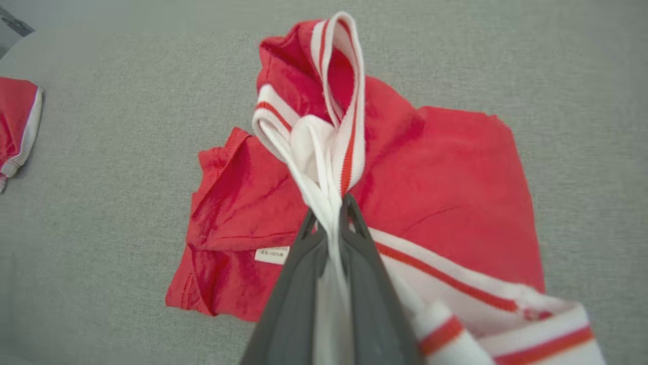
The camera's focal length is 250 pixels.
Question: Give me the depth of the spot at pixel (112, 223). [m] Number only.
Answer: 0.233

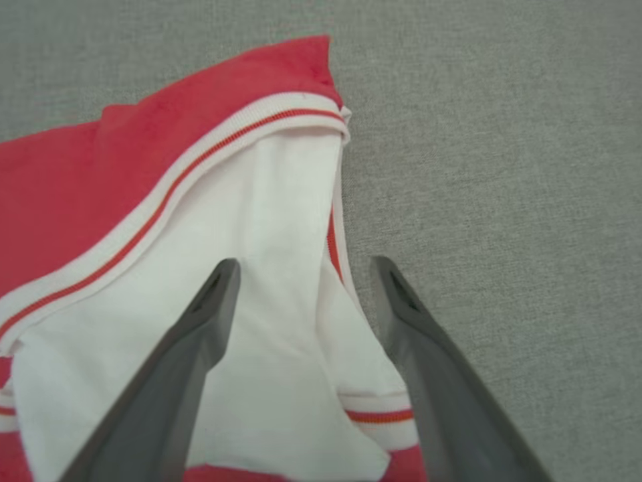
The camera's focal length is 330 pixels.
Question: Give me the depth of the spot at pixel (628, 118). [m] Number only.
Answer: 0.184

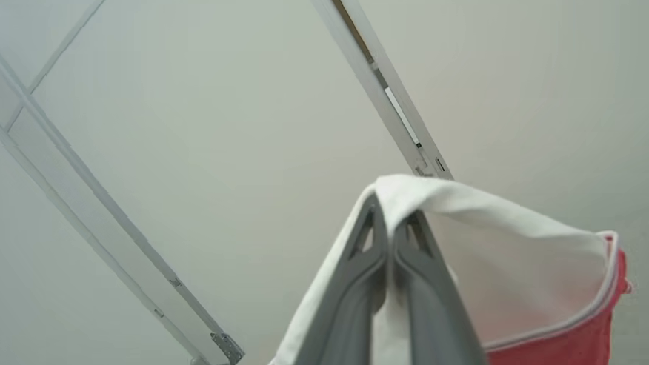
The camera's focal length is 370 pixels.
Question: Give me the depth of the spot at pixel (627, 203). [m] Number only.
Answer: 0.687

